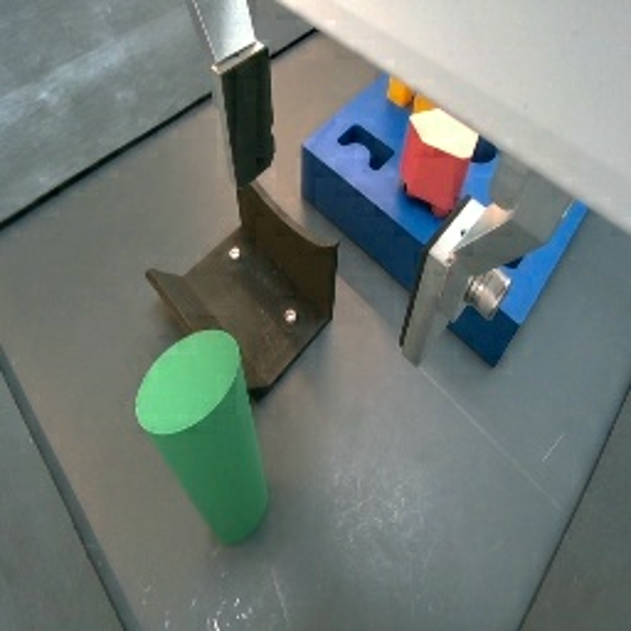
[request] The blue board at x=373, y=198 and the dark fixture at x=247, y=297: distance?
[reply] roughly 13.0 cm
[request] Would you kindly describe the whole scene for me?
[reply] A robot gripper's two metal fingers reach in over a grey work surface. Below them are a dark cradle-like holder fixed with two screws and a green, tapered-looking cylinder standing beside it. Further back is a blue block with cut-out holes, with a red hexagonal piece and some orange-yellow pieces on or in it.
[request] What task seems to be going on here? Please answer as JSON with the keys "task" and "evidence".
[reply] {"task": "probably picking up shaped pieces and fitting them into matching holes", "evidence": "a blue block with shaped cut-outs, with coloured pieces on and near it, and gripper fingers above the work surface"}
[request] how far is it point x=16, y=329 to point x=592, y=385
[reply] roughly 49.8 cm
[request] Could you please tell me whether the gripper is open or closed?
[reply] It is open.
